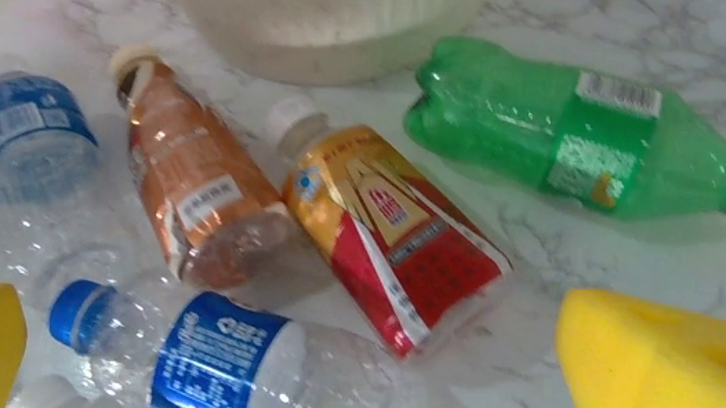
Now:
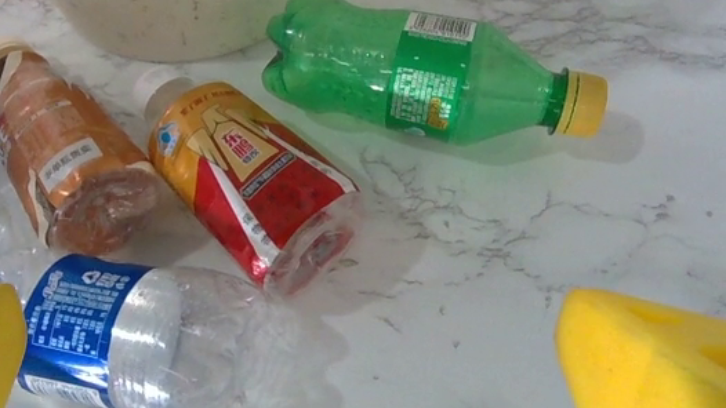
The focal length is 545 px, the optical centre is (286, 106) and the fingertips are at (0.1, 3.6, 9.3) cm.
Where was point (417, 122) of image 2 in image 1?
[578, 194]
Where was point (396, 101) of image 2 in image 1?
[558, 170]
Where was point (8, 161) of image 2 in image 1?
[143, 185]
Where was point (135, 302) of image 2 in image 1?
[276, 365]
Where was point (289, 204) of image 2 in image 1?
[440, 279]
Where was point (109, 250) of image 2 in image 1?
[235, 285]
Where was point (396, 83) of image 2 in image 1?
[561, 151]
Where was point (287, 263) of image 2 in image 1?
[433, 342]
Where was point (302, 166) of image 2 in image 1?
[456, 237]
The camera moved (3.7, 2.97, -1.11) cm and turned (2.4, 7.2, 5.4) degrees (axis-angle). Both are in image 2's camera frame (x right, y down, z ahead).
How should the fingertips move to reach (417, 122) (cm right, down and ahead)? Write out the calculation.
In image 1: (578, 194)
Lens distortion: small
Corrected for the turn = (578, 194) rotated by (-2.4, -7.2, -5.4) degrees = (504, 188)
Disparity in x = 504 − 417 = 87 px
Pixels from centre = 504 − 286 = 218 px
Depth = (focal length × move right − pixels from centre × move ahead) / disparity = (545 × 3.7 − 218 × (-1.11)) / 87 = (2016.5 − (-241.98)) / 87 = 2258.48 / 87 = 26.0 cm
Right of the camera = (x − centre x) × depth / focal length = (417 − 286) × 26.0 / 545 = 6.2 cm
Down from the camera = (y − centre y) × depth / focal length = (122 − 106) × 26.0 / 545 = 0.8 cm
From the fingertips = (right, down, depth) − fingertips = (6.2, 0.8, 26.0) − (0.1, 3.6, 9.3) = (6.1, -2.8, 16.7) cm
Would closing now pinch that exact spot? no
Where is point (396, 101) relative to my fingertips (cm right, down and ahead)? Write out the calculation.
In image 1: (558, 170)
Lens distortion: small
Corrected for the turn = (558, 170) rotated by (-2.4, -7.2, -5.4) degrees = (484, 168)
Disparity in x = 484 − 396 = 88 px
Pixels from centre = 484 − 286 = 198 px
Depth = (focal length × move right − pixels from centre × move ahead) / disparity = (545 × 3.7 − 198 × (-1.11)) / 88 = (2016.5 − (-219.78)) / 88 = 2236.28 / 88 = 25.4 cm
Right of the camera = (x − centre x) × depth / focal length = (396 − 286) × 25.4 / 545 = 5.1 cm
Down from the camera = (y − centre y) × depth / focal length = (101 − 106) × 25.4 / 545 = -0.2 cm
From the fingertips = (right, down, depth) − fingertips = (5.1, -0.2, 25.4) − (0.1, 3.6, 9.3) = (5.0, -3.8, 16.1) cm
Would closing now pinch that exact spot? no
